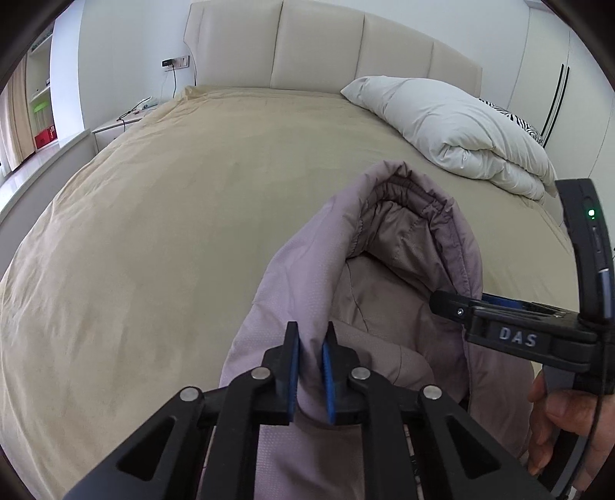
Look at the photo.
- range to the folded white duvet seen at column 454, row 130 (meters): 0.445
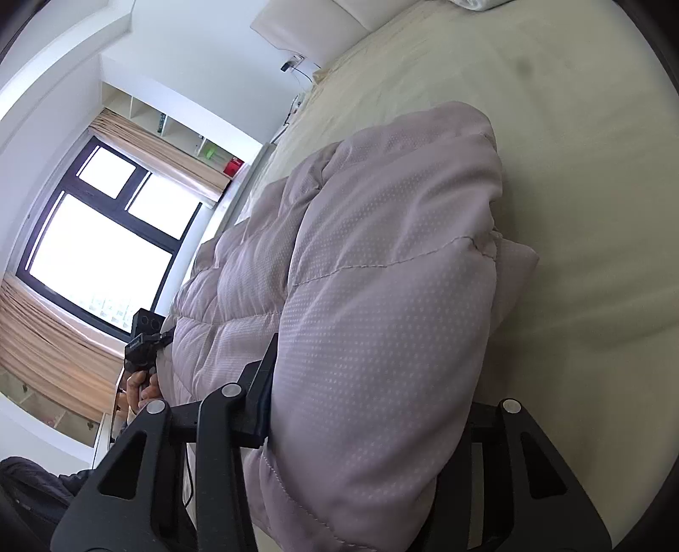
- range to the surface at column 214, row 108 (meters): 1.589
